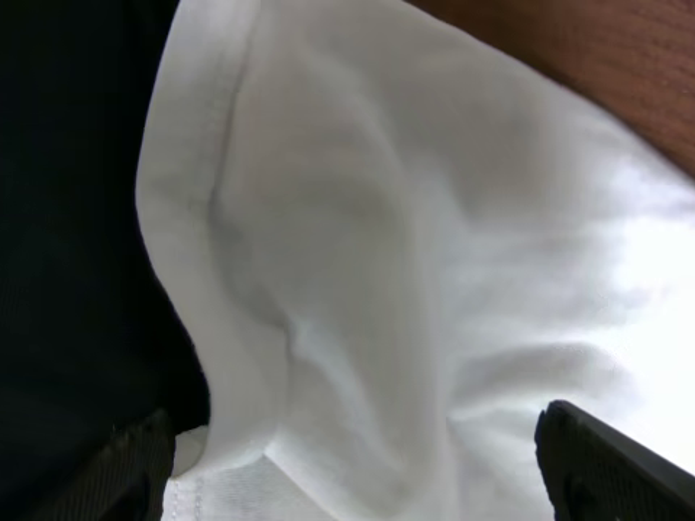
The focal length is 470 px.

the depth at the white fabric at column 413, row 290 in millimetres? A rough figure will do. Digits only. 145
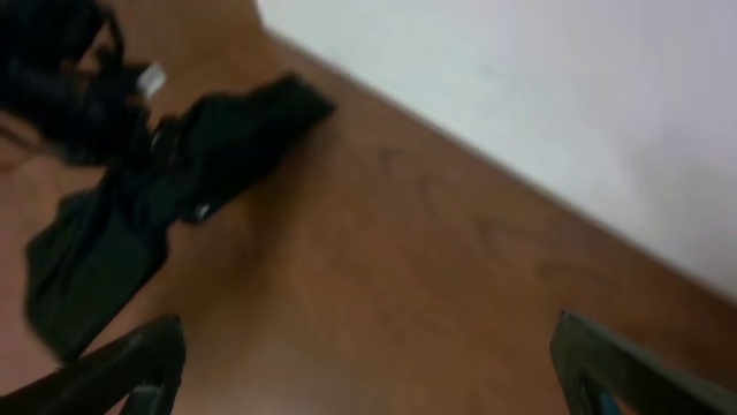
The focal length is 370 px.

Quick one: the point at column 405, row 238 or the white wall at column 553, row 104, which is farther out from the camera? point at column 405, row 238
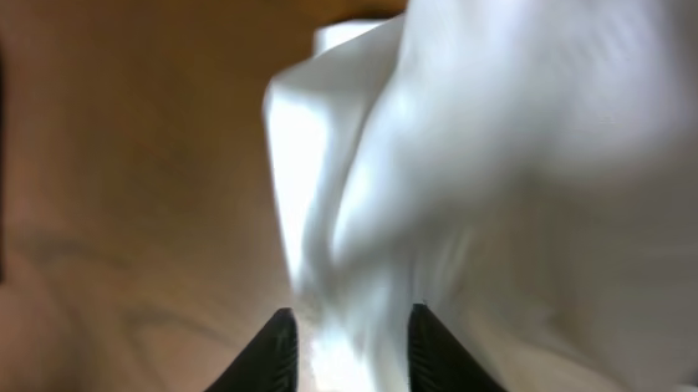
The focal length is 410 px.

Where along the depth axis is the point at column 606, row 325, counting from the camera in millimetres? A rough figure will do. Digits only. 158
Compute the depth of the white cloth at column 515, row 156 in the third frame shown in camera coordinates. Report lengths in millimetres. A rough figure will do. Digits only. 165
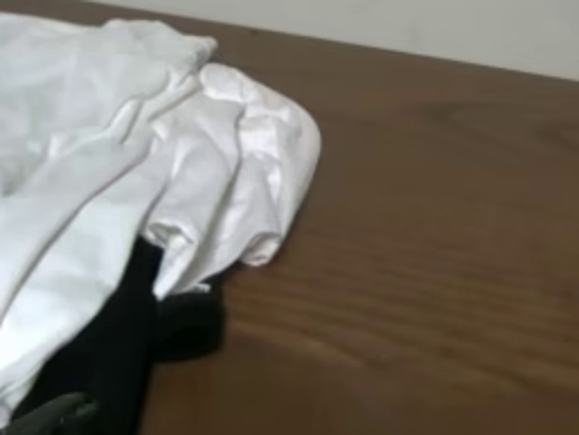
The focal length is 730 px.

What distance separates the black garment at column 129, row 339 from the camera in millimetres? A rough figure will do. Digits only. 315
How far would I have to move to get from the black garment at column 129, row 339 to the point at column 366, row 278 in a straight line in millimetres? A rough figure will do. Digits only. 115
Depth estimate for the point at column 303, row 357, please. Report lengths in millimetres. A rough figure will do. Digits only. 328
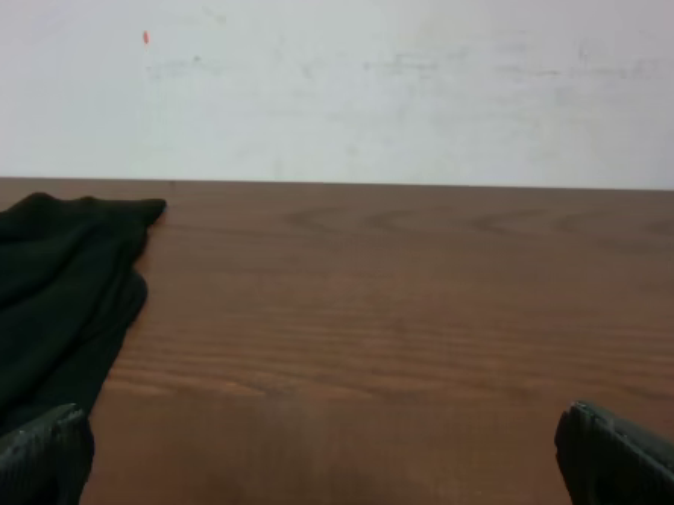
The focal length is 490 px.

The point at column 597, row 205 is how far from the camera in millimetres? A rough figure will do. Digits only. 585
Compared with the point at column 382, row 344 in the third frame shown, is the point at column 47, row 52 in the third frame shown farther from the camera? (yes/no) yes
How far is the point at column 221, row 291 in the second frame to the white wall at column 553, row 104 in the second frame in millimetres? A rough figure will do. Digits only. 483
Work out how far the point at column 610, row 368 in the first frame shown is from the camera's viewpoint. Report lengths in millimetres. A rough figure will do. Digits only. 157
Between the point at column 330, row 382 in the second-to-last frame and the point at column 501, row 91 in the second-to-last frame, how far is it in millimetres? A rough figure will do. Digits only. 325
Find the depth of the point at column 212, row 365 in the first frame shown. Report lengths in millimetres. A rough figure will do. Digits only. 136
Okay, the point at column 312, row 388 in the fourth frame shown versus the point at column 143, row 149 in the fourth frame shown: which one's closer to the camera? point at column 312, row 388 in the fourth frame shown
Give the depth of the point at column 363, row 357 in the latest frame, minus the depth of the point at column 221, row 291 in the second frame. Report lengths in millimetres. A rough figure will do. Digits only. -158
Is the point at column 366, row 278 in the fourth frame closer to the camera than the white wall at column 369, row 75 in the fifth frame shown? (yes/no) yes
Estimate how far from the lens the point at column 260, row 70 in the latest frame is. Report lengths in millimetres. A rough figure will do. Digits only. 559
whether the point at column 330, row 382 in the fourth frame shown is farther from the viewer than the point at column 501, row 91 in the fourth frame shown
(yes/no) no
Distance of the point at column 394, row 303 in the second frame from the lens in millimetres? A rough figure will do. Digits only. 467
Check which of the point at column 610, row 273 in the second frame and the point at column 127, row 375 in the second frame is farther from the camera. point at column 610, row 273 in the second frame
